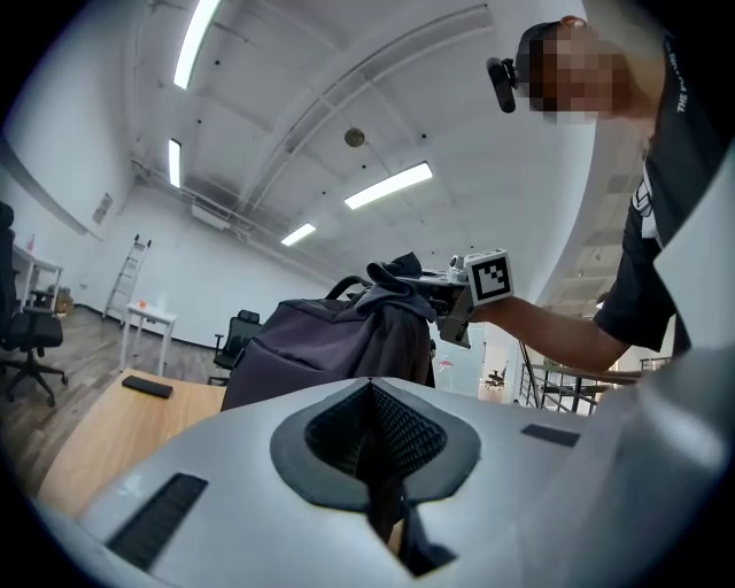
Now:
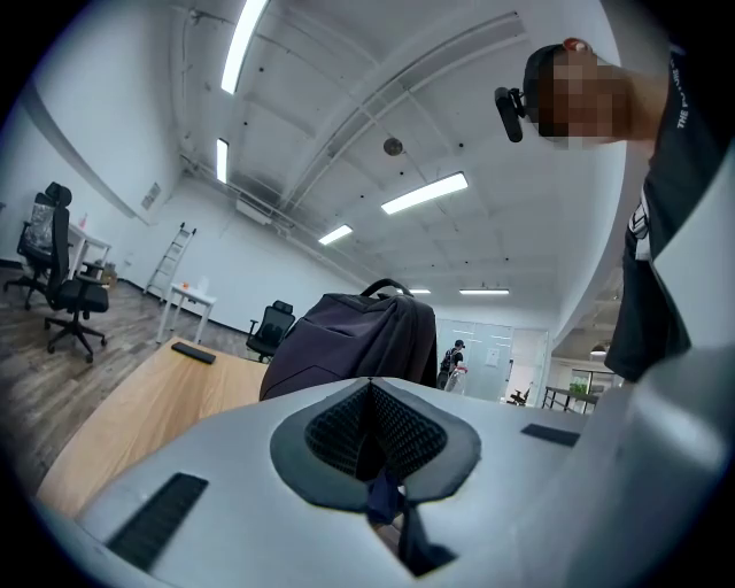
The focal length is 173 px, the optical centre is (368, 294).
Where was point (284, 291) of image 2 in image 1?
[247, 299]
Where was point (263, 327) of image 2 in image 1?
[230, 340]
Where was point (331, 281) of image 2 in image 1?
[296, 284]
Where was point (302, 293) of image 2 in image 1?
[266, 300]
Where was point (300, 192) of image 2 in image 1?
[258, 192]
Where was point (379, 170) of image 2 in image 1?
[341, 164]
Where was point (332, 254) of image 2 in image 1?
[296, 255]
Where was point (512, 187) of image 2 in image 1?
[475, 177]
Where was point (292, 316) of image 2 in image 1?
[259, 325]
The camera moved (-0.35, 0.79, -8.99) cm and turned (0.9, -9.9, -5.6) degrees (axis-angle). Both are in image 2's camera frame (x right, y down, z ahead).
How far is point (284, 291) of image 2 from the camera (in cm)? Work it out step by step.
Same point in image 1: (247, 299)
Lens distortion: too large to triangulate
Estimated depth ≈ 453.3 cm
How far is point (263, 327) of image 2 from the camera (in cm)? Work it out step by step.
Same point in image 1: (230, 340)
Lens distortion: too large to triangulate
Estimated depth ≈ 245.2 cm
